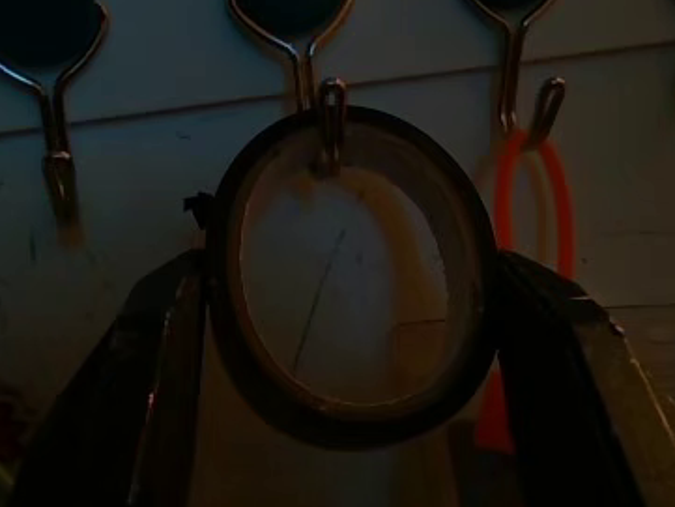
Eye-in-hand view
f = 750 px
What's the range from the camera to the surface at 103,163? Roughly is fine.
about 13 centimeters
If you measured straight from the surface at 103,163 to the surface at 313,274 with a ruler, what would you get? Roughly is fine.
about 4 centimeters
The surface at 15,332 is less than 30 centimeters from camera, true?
yep
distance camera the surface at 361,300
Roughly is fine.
about 15 centimeters
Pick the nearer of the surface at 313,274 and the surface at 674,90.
the surface at 313,274
